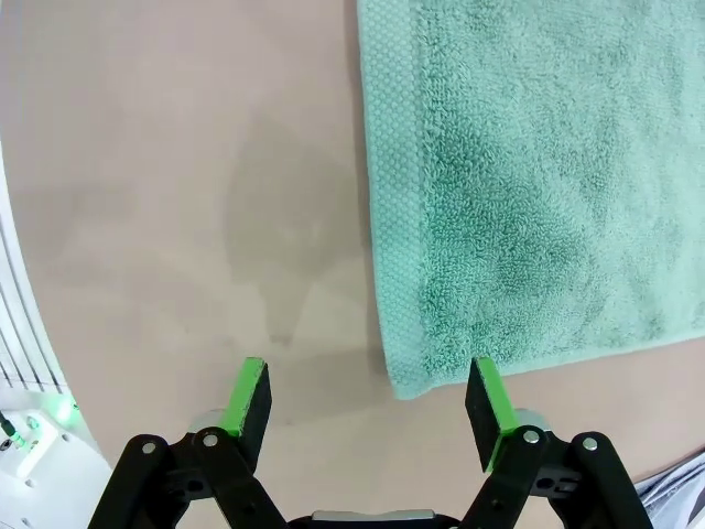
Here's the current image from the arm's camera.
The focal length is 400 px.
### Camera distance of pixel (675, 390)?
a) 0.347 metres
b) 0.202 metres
b

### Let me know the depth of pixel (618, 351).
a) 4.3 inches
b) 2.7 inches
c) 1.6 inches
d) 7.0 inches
d

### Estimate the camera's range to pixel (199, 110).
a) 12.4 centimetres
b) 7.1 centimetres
a

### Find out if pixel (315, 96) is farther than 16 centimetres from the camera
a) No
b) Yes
a

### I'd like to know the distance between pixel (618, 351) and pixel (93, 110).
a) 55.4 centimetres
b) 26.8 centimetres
b

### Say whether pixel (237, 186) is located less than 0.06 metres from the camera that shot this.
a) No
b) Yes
a

